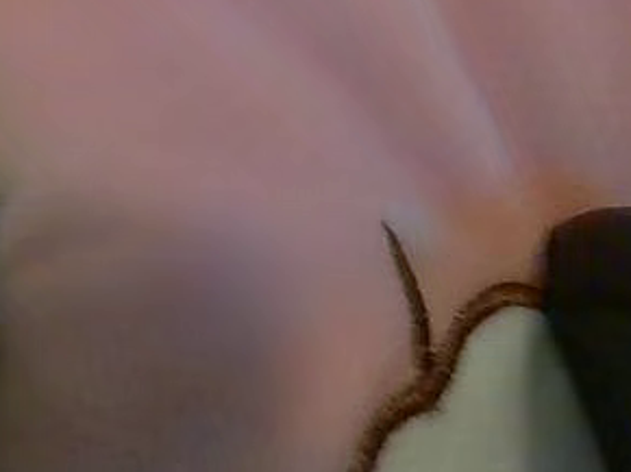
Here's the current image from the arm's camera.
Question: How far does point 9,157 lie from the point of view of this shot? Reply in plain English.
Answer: Estimated at 7.9 cm.

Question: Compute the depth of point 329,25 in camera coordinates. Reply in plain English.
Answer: I'd estimate 9.3 cm.

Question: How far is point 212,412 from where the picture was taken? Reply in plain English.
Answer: Depth: 8.0 cm.

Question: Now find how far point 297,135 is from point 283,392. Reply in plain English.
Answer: The distance is about 2.5 cm.

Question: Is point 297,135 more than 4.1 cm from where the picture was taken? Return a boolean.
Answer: true

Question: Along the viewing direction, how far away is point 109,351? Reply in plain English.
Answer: I'd estimate 7.8 cm.

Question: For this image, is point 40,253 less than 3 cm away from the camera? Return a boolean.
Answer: false

